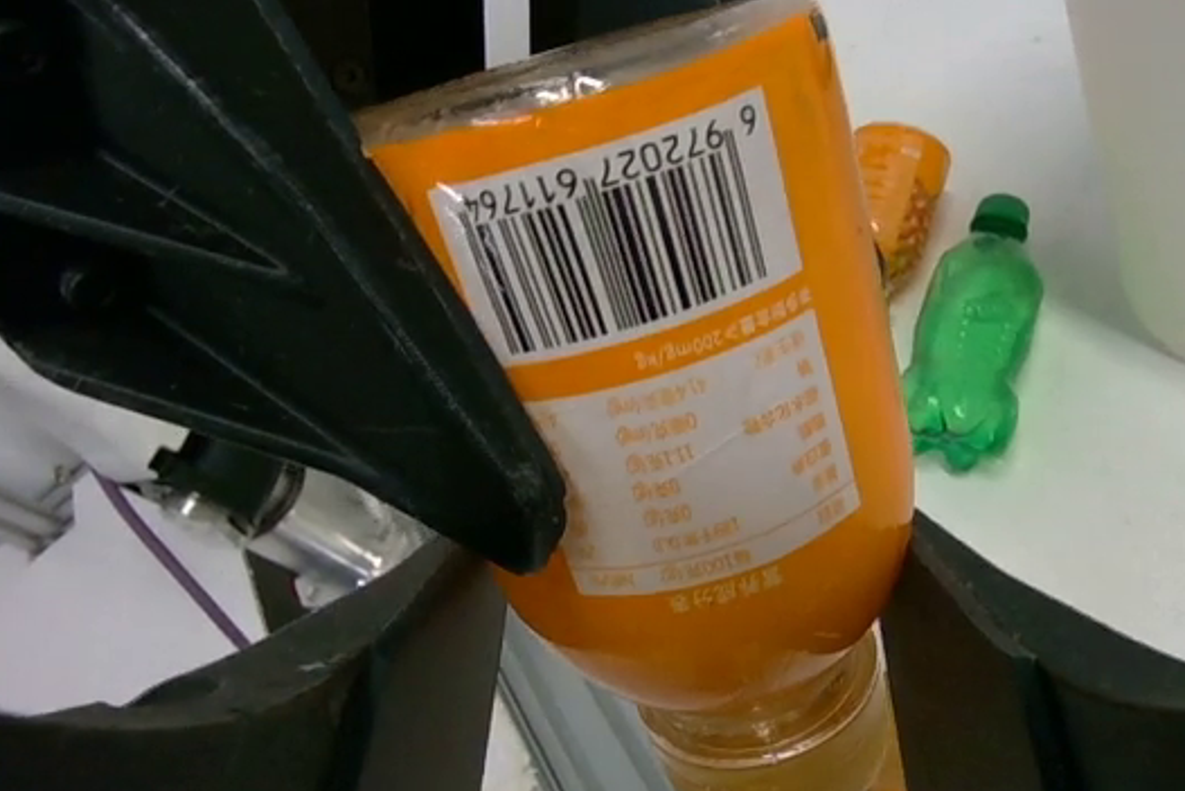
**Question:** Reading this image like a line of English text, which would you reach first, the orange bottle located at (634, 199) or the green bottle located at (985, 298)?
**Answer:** the orange bottle

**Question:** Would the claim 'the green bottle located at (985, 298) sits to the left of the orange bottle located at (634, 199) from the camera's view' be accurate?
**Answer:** no

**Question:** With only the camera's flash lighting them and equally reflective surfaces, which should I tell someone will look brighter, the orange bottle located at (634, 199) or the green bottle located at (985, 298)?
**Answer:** the orange bottle

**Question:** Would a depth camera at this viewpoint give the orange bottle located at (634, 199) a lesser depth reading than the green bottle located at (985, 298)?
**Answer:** yes

